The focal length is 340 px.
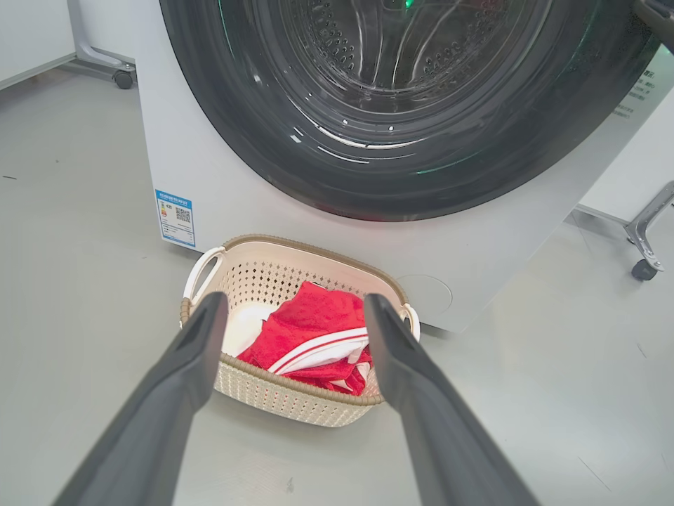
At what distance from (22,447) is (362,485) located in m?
0.402

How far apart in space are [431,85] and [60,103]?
1.006 meters

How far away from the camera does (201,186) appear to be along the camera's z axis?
1.637 feet

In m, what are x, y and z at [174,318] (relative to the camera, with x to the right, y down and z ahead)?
(-0.253, 0.102, 0.512)

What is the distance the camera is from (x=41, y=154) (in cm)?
70.9

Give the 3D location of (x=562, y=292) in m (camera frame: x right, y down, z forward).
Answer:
(0.515, 0.091, 0.831)

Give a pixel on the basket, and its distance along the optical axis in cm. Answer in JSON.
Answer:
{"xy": [274, 398], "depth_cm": 38.4}

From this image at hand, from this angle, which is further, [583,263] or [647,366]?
[583,263]

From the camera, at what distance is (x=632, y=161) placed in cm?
93.0

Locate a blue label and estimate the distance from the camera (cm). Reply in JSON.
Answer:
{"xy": [176, 218], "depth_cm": 55.1}

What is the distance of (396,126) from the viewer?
0.417 m

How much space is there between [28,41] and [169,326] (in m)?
0.866

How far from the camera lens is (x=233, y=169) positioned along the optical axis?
46.9cm

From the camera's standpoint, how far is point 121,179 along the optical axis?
72.0 centimetres

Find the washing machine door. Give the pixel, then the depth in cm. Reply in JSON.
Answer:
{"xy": [415, 161], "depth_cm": 40.4}

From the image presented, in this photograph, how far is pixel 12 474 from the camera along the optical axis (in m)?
0.316

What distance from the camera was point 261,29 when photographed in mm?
373

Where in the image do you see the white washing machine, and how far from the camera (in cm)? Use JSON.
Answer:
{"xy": [217, 176], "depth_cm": 48.1}

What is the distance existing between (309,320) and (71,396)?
0.319m

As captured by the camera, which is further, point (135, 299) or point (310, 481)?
point (135, 299)

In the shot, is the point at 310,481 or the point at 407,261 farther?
the point at 407,261
